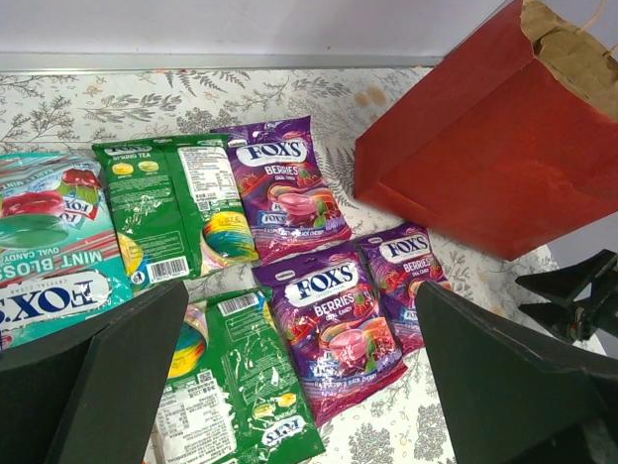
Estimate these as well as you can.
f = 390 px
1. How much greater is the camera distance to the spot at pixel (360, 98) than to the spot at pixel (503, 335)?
By about 53.0 cm.
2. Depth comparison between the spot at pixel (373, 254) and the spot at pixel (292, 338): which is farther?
I'd go with the spot at pixel (373, 254).
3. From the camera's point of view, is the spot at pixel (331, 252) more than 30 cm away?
yes
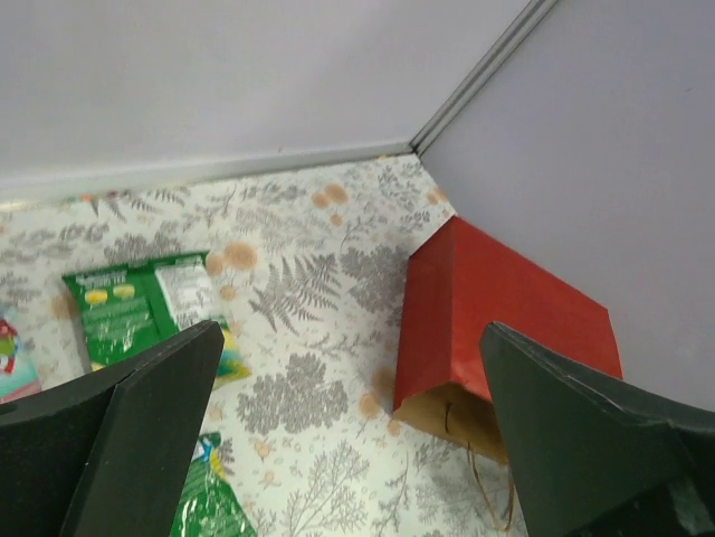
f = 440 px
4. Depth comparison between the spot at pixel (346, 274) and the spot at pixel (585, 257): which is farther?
I'd go with the spot at pixel (585, 257).
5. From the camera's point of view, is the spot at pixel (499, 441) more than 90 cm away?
no
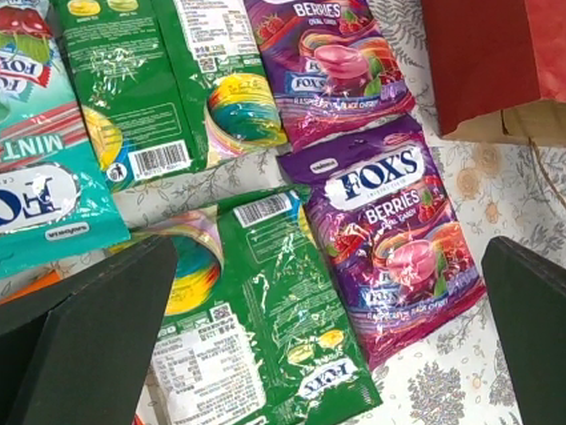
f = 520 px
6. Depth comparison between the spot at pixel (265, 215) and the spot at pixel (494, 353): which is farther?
I'd go with the spot at pixel (494, 353).
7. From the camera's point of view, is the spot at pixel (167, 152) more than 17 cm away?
yes
